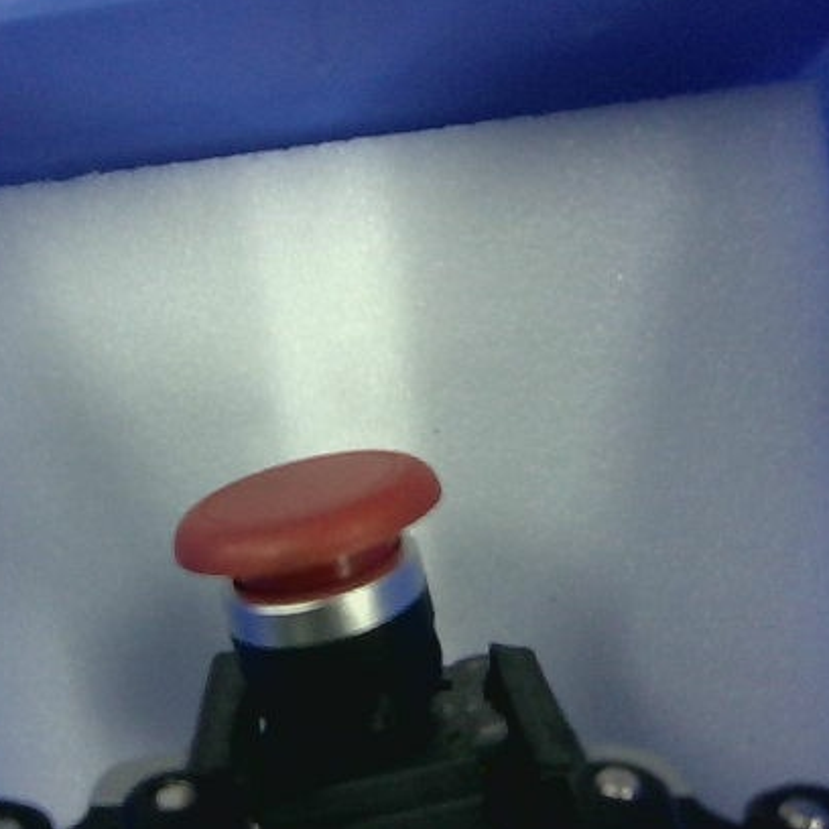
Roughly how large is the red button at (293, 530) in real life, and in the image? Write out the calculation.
Actual span ≈ 4.0 cm
Edges: (175, 554), (436, 502)
Span in pixels = sqrt((436 - 175)^2 + (554 - 502)^2) = 266 px
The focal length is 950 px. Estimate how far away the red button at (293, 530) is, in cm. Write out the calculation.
Depth = focal length * actual span / span in pixels = 950 * 4.0 / 266 = 14.3 cm
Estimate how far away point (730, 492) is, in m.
0.171
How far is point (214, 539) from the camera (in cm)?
13.8
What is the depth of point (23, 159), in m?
0.164
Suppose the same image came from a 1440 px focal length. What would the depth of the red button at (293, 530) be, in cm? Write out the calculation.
Depth = focal length * actual span / span in pixels = 1440 * 4.0 / 266 = 21.7 cm
